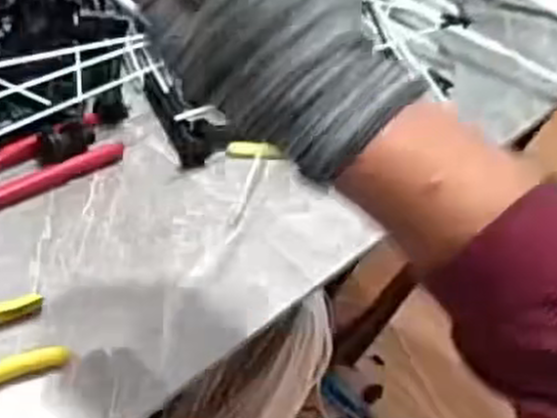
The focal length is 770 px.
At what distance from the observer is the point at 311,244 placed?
1.674 ft

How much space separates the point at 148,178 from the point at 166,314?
106mm

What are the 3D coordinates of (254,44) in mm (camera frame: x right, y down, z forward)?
(-12, -59, 297)

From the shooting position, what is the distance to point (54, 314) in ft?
1.386

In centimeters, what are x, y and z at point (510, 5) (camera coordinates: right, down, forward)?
(17.7, -16.7, 75.5)

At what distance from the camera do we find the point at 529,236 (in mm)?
306

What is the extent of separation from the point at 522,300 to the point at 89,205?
10.62 inches

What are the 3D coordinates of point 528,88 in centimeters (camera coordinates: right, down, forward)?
(17.2, -8.8, 67.8)

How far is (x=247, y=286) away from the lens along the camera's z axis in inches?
18.96

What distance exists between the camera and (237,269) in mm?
490

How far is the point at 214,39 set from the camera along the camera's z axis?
29.6 cm

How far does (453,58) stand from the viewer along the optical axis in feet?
2.246

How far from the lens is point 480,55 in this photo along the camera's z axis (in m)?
0.684

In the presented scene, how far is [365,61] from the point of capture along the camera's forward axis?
1.049 feet
